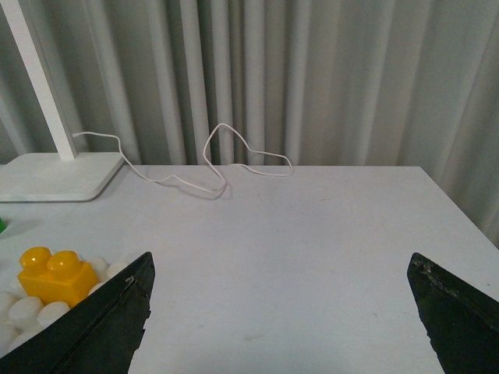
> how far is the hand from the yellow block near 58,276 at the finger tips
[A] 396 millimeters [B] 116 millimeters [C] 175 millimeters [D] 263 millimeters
[D] 263 millimeters
